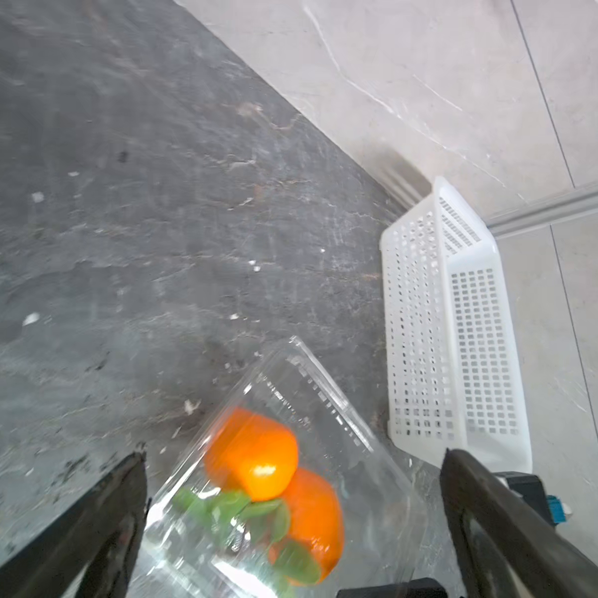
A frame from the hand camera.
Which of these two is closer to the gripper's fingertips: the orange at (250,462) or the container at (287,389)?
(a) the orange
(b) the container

(a) the orange

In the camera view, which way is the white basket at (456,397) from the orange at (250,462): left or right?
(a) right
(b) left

(a) right

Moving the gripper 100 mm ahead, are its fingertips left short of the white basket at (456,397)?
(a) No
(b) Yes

(b) Yes

